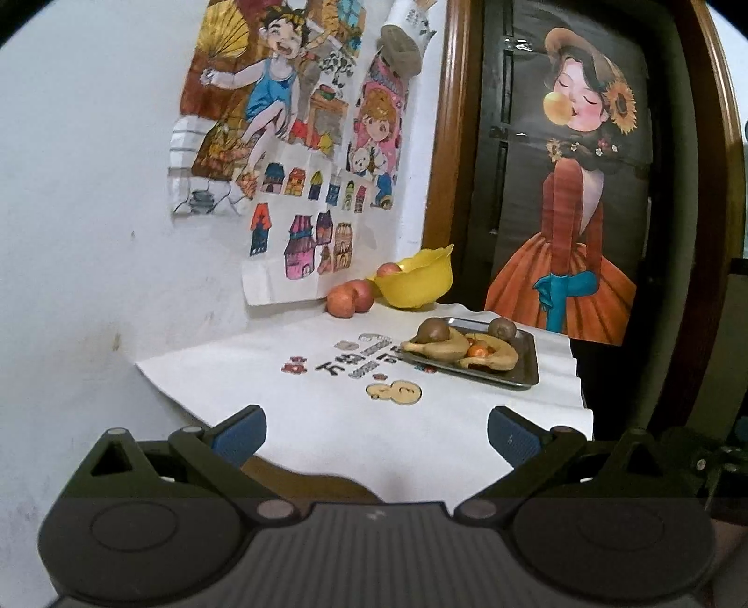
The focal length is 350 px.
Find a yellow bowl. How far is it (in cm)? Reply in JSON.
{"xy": [424, 279], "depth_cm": 74.3}
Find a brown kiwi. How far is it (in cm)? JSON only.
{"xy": [435, 330], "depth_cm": 51.0}
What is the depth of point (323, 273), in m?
0.650
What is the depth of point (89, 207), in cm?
24.5
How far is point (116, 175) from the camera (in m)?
0.261
